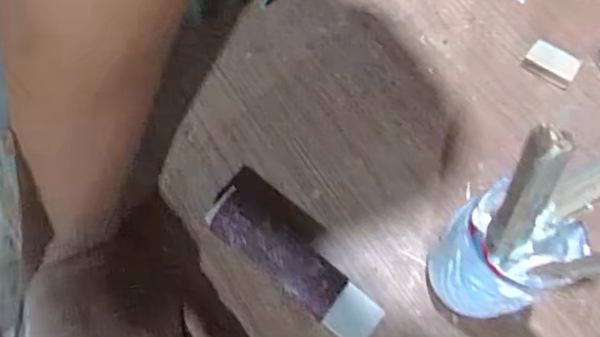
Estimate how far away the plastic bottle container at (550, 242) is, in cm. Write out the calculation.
Endpoints: (462, 316), (572, 219)
Real size: about 8.9 cm
Apparent size = sqrt((572 - 462)^2 + (316 - 219)^2) = 147 px
Focal length: about 530 px
Distance = focal length * real size / apparent size = 530 * 8.9 / 147 = 32.1 cm
